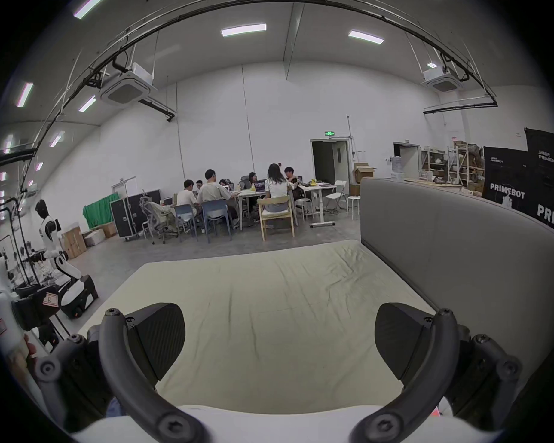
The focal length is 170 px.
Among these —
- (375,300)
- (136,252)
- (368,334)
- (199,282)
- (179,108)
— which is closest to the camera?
(368,334)

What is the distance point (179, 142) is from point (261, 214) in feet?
16.04

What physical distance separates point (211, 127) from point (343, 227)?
5.38 meters

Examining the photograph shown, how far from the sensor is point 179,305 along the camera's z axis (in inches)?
30.88

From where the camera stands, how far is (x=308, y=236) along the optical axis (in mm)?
2850

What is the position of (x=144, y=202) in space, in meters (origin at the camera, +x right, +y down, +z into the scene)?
(-2.966, -0.435, 3.070)

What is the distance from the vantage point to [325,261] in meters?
1.09

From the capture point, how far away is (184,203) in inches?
124.55

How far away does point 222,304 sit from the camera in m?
0.79

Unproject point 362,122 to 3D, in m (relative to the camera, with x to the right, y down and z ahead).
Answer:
(3.290, -3.863, 5.427)

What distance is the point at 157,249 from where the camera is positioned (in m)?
3.10

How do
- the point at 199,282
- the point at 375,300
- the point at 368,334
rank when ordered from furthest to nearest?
the point at 199,282 > the point at 375,300 > the point at 368,334

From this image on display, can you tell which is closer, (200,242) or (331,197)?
(200,242)

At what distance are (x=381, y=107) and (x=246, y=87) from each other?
5.42m

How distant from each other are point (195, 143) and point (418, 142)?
966.6 centimetres

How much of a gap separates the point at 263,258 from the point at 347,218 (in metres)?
2.84

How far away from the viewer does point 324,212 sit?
430.5cm

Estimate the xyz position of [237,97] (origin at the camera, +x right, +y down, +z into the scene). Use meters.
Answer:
(-1.389, -4.391, 4.947)

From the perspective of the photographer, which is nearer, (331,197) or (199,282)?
(199,282)

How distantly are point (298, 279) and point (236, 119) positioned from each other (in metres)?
5.95

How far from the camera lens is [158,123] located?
489.0 cm

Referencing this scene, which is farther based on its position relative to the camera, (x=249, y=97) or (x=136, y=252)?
(x=249, y=97)

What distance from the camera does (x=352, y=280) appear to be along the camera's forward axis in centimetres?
84.6
